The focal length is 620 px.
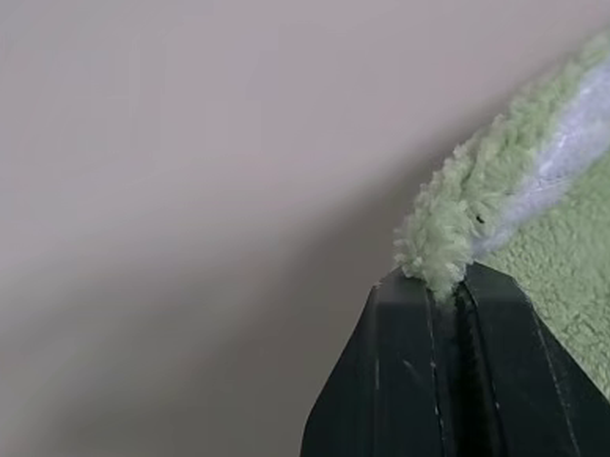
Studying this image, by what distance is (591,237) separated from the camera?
10.7 cm

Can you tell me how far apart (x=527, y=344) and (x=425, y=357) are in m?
0.012

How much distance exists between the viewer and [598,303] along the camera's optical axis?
0.338 ft

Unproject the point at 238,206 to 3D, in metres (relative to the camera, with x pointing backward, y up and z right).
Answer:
(-0.178, 0.006, -0.018)

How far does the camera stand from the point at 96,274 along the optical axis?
18.0cm

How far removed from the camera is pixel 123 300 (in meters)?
0.173

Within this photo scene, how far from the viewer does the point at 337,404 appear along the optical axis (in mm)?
66

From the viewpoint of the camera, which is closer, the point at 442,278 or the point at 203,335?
the point at 442,278

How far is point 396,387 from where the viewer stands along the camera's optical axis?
0.065m

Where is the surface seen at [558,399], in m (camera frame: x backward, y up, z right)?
(-0.063, -0.018, 0.027)

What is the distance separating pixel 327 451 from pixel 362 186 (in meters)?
0.109

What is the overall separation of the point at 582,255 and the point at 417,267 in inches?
1.58

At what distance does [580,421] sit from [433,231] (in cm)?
3.5

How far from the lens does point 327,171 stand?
174mm

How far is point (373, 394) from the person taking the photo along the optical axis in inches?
2.56

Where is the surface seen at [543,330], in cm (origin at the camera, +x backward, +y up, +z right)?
(-7.2, -1.2, 2.9)

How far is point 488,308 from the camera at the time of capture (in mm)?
75

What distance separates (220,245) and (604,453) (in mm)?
127
